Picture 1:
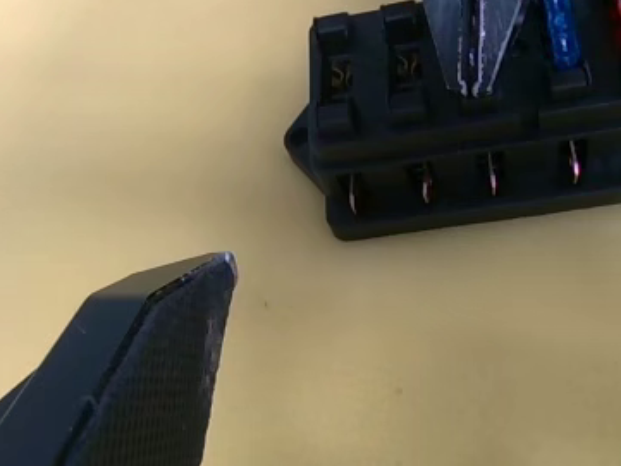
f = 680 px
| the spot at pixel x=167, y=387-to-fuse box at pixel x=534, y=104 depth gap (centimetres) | 4.9 |
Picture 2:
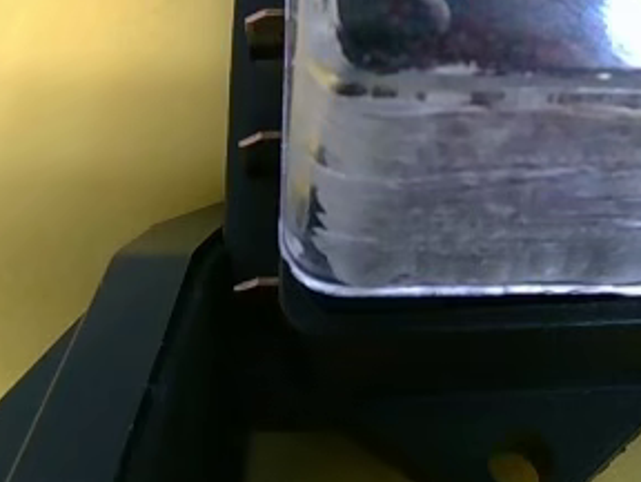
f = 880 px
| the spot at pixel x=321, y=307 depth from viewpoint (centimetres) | 6.9 |
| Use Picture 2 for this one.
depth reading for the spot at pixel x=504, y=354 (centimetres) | 7.1 |
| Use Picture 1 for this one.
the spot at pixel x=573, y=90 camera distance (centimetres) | 12.3 |
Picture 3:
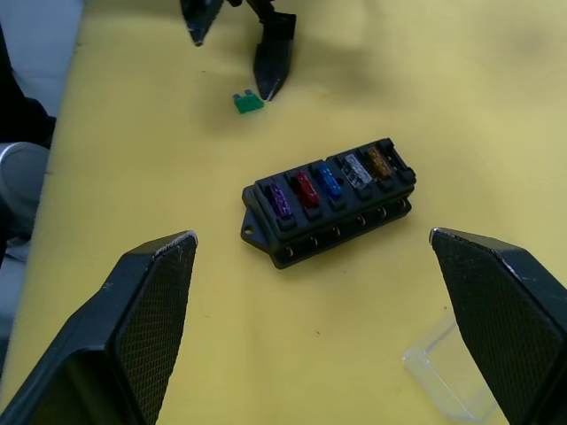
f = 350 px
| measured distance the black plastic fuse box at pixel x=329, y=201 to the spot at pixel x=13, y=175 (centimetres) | 30.8 |
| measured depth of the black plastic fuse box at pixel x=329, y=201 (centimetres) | 17.8 |
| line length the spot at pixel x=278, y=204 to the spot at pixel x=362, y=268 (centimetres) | 6.5 |
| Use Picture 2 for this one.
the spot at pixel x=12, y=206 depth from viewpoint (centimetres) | 10.4 |
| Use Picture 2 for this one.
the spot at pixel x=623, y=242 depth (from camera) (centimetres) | 6.3 |
